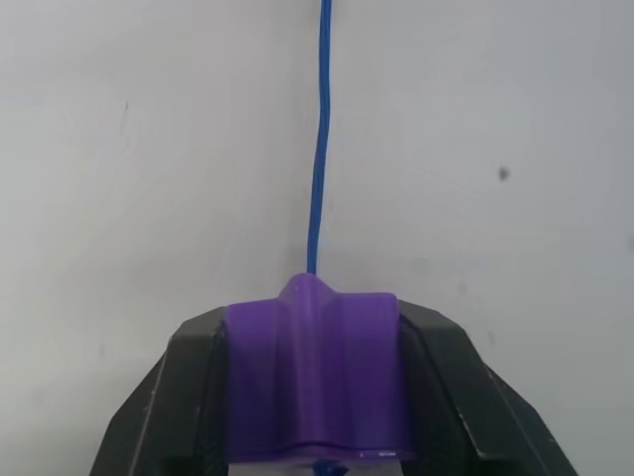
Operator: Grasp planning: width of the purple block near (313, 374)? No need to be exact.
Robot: around 3 cm
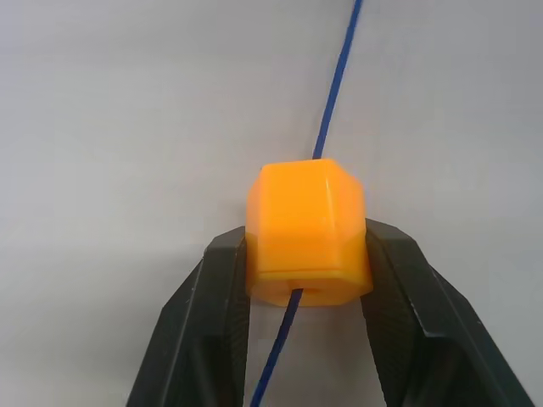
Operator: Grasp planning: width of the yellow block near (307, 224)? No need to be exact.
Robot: around 3 cm
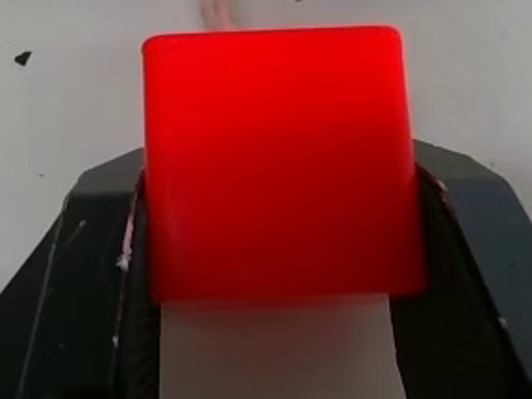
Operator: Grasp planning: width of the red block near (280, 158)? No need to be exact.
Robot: around 3 cm
